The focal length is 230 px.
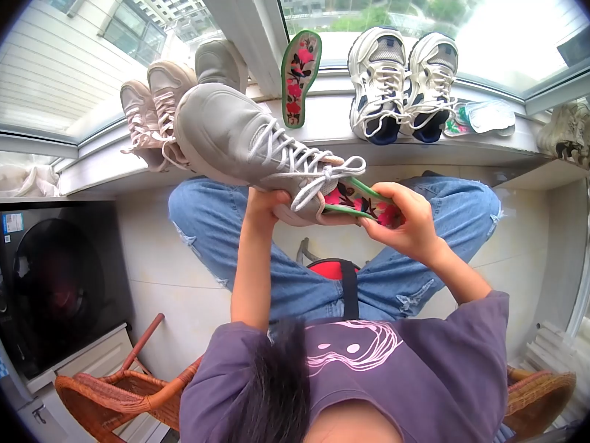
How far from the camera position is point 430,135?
1.139 feet

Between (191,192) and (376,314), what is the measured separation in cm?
42.7

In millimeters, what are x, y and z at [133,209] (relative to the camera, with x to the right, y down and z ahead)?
(-799, -52, 913)

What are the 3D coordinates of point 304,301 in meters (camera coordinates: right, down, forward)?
(0.018, 0.161, 0.438)

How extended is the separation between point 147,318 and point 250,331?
0.991 m

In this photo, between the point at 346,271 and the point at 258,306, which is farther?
the point at 346,271

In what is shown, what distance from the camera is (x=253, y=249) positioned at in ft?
1.077

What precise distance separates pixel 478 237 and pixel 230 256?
471 mm

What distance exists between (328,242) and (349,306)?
18.20 inches

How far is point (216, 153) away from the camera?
19.2cm

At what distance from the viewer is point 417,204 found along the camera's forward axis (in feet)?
0.688

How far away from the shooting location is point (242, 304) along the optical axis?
0.342m

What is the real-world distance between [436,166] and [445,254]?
622mm

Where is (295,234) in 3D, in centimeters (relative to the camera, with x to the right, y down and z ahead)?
(0.2, 4.4, 80.1)

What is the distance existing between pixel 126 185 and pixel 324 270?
1023 mm

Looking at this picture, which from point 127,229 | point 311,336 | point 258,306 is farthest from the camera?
point 127,229

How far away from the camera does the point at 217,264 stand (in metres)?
0.403

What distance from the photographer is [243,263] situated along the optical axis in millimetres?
336

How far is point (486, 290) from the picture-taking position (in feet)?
0.760

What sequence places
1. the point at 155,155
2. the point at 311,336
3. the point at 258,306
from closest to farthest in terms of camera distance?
the point at 311,336 → the point at 258,306 → the point at 155,155

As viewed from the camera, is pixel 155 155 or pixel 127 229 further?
pixel 127 229

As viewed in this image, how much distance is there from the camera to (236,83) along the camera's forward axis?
0.327m
